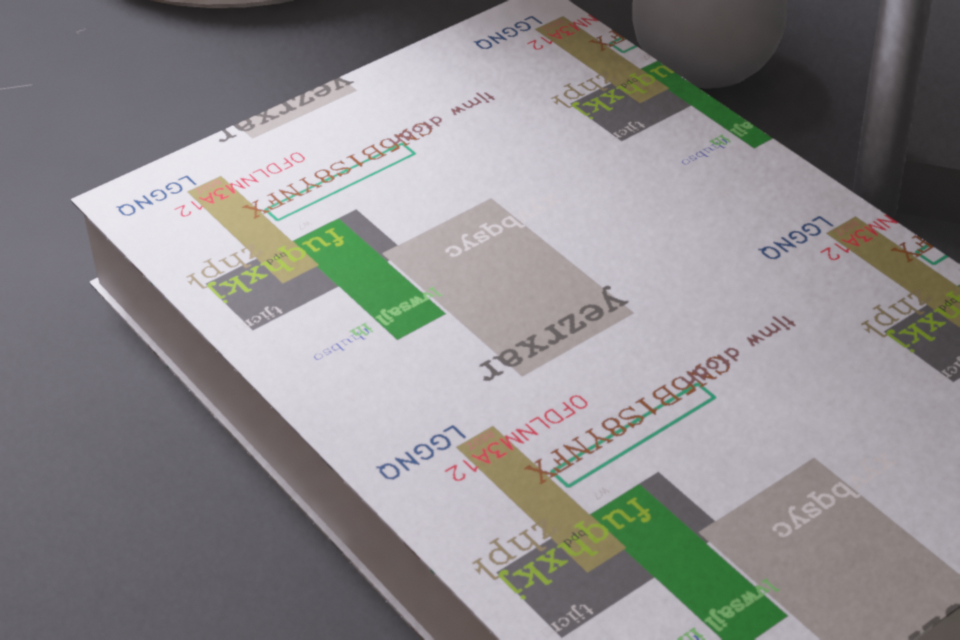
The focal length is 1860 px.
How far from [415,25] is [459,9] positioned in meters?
0.015

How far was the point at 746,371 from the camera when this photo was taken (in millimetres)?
404

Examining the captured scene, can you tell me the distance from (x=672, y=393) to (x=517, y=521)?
49 millimetres

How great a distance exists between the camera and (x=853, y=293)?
422 mm

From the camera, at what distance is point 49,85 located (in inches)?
21.08

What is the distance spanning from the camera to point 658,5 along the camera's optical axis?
1.649ft

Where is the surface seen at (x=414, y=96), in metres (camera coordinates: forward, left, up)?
(0.480, 0.017, 0.058)

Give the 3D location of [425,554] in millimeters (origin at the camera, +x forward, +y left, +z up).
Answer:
(369, 11, -47)

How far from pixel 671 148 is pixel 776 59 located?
0.090 m

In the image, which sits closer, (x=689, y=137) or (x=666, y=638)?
(x=666, y=638)

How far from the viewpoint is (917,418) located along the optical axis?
1.289 ft

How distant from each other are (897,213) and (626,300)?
0.333 feet

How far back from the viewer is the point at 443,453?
38.9 cm

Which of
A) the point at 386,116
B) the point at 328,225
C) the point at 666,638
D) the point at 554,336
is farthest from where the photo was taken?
the point at 386,116

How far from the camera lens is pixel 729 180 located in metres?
0.452

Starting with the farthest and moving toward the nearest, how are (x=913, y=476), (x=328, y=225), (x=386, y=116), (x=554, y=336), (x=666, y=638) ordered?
(x=386, y=116) → (x=328, y=225) → (x=554, y=336) → (x=913, y=476) → (x=666, y=638)

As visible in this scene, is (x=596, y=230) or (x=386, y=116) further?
(x=386, y=116)

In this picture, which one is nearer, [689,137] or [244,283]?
[244,283]

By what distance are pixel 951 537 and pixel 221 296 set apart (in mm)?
170

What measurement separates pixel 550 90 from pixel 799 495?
14.8cm

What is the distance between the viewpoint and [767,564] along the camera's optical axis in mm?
365

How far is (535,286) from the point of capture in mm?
426

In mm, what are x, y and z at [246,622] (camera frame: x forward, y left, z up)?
(393, 49, -64)
